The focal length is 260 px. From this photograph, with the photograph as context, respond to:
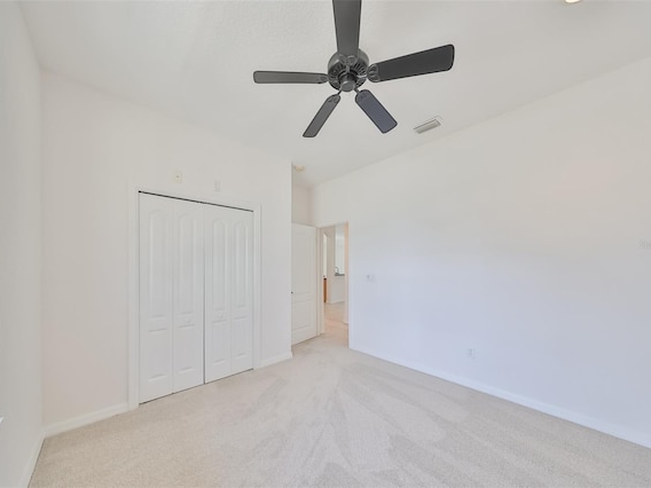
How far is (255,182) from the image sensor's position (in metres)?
3.39

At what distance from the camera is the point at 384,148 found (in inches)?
138

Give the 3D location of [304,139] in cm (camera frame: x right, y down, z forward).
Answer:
(-28, -128, 320)

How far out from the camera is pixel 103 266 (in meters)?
2.23

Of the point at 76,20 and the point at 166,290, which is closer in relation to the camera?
the point at 76,20

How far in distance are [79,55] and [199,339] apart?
2677mm

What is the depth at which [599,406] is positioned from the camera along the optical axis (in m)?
2.24

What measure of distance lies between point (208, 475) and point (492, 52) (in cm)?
351

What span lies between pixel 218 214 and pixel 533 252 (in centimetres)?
330

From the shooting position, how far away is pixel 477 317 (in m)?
2.93

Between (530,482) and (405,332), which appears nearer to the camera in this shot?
(530,482)

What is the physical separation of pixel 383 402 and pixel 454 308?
1334 mm

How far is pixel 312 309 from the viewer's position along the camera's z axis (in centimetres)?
478

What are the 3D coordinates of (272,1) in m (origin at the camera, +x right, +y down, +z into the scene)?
(-0.33, -1.45, 1.56)

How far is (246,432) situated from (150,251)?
185 cm

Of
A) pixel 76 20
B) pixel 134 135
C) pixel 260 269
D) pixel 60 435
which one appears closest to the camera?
pixel 76 20

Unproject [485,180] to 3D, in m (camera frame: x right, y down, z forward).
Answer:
(1.72, -0.69, 2.92)

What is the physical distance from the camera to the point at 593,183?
232 cm

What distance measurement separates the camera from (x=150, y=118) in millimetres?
2547

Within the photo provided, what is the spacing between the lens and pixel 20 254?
4.77 feet

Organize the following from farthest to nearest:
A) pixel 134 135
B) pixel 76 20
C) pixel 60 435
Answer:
pixel 134 135 > pixel 60 435 > pixel 76 20

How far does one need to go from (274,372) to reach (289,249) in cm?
162

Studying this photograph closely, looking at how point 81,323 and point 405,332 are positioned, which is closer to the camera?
point 81,323
